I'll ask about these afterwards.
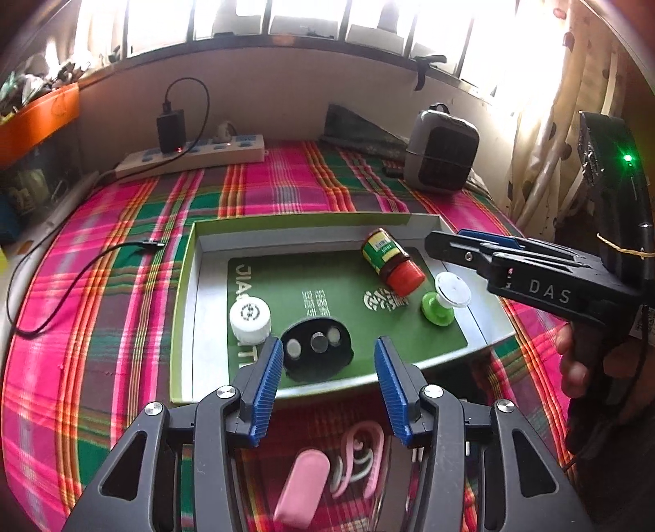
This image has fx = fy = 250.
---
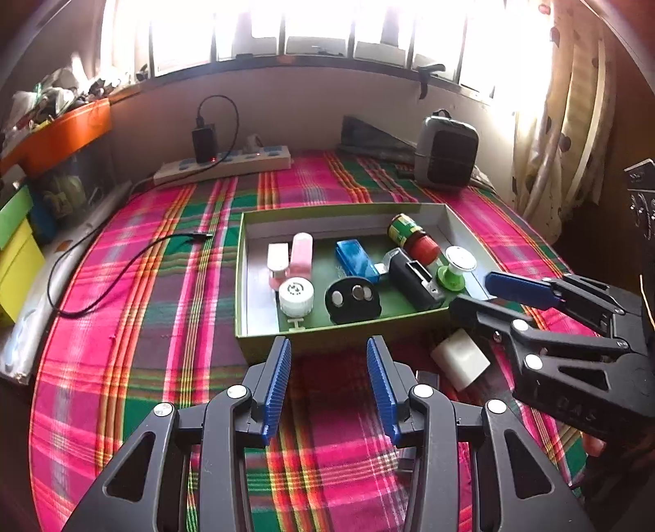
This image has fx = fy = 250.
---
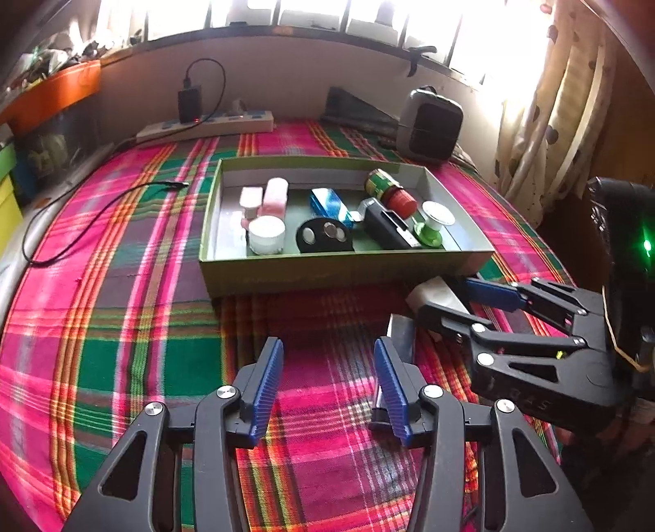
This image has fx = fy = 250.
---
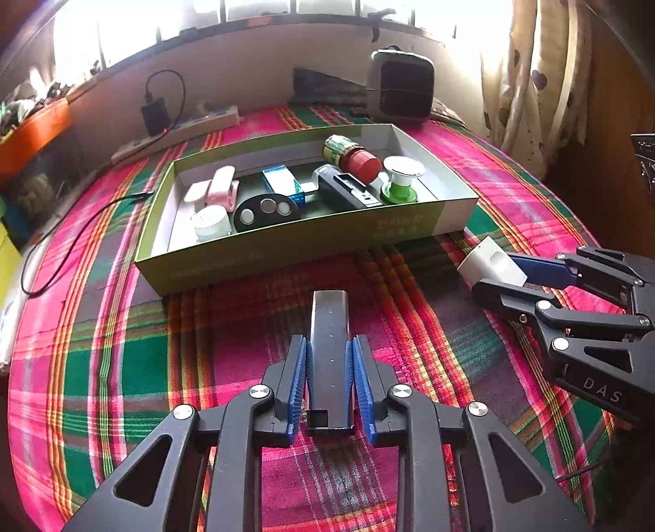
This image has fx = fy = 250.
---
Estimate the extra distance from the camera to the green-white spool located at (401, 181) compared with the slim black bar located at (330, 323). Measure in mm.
60 millimeters
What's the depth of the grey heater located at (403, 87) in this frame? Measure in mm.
299 millimeters
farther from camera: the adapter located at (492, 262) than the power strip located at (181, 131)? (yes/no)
no
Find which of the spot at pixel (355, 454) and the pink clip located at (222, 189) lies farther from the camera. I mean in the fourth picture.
the pink clip located at (222, 189)
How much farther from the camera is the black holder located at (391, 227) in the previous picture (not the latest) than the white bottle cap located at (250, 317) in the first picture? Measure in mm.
50 millimeters
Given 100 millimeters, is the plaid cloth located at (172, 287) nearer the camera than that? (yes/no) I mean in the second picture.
no
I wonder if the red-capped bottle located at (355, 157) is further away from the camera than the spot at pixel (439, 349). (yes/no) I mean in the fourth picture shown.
yes
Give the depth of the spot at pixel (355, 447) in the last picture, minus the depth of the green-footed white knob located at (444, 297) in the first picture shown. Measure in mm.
-77 millimeters
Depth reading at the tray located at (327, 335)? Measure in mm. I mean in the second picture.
158 millimeters
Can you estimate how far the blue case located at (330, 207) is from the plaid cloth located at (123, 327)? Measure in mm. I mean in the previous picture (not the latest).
192 millimeters
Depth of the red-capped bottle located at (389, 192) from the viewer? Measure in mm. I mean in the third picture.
233 millimeters
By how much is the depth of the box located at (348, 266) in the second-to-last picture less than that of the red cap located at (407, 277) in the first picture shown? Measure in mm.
31 millimeters
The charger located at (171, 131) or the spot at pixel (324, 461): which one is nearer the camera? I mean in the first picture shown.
the spot at pixel (324, 461)
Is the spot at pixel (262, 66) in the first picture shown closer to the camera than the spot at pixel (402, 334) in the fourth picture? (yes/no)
no
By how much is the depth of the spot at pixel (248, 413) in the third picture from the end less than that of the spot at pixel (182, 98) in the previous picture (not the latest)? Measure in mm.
223 millimeters
